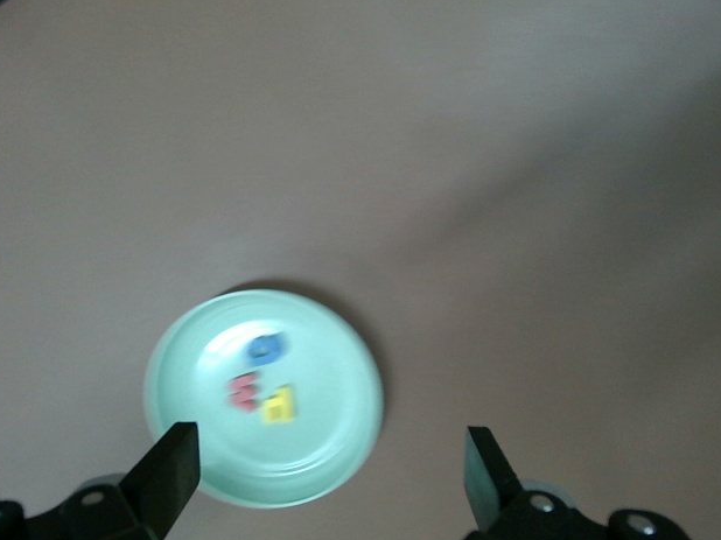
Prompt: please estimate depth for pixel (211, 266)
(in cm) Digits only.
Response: 39.7

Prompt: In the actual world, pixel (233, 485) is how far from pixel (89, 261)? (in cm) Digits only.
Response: 24.0

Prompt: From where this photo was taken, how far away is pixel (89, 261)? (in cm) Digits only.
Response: 40.0

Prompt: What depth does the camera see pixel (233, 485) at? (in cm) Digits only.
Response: 40.9

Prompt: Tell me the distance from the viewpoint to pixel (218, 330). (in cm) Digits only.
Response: 39.7

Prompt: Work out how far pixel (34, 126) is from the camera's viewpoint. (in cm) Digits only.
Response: 38.5

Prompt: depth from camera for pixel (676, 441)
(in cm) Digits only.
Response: 40.7

